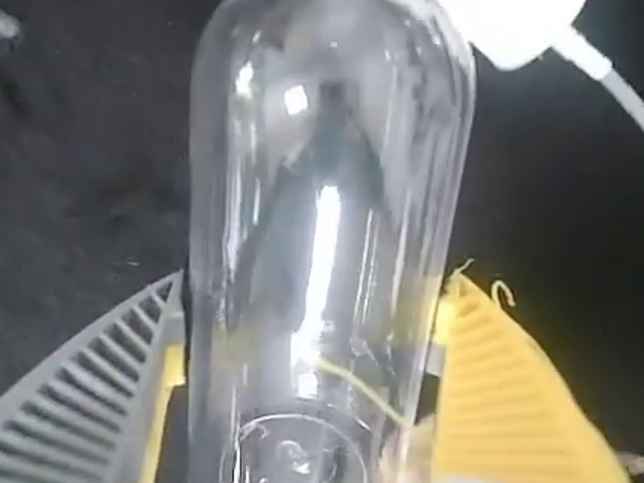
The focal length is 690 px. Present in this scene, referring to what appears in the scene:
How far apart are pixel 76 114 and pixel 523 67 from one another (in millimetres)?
104

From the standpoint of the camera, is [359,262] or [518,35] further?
[518,35]

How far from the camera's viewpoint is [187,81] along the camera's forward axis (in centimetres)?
15.4

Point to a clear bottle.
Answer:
(327, 219)

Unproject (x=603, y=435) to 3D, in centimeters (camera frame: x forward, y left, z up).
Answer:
(21.8, -8.3, -5.7)

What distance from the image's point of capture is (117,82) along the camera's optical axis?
15.3 cm

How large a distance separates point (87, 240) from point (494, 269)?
0.347 feet

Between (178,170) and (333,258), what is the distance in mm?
70

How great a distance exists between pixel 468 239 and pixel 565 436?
0.297 ft

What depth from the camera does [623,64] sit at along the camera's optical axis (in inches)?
6.35

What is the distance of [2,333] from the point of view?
7.20 inches

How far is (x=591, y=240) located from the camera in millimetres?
184

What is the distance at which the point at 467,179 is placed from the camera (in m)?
0.173

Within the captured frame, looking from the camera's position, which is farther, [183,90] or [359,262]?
[183,90]

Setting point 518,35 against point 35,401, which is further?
point 518,35

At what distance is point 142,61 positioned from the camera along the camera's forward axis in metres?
0.151

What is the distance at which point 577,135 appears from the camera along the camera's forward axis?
0.556ft

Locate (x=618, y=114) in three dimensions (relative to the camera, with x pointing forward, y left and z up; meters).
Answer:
(0.167, -0.070, 0.030)
